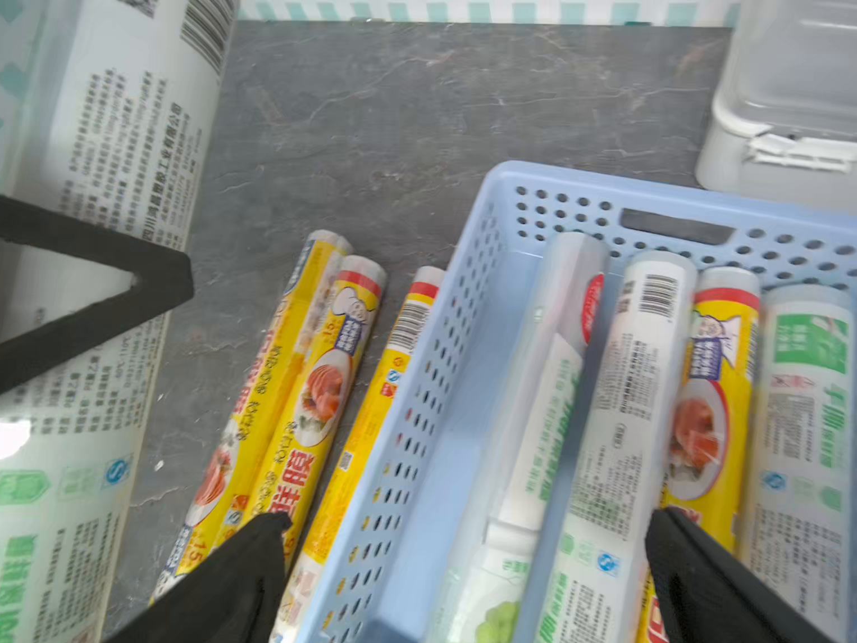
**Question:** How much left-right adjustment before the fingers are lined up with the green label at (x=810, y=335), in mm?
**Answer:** 204 mm right, roughly.

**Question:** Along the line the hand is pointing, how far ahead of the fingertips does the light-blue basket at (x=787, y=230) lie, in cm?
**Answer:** It's 16.2 cm.

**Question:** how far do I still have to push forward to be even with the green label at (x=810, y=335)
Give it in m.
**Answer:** About 0.136 m, forward only.

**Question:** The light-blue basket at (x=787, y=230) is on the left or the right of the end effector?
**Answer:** For the light-blue basket at (x=787, y=230), it's right.

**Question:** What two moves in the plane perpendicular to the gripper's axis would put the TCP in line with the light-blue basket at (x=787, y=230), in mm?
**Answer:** Go 190 mm right and 36 mm up.

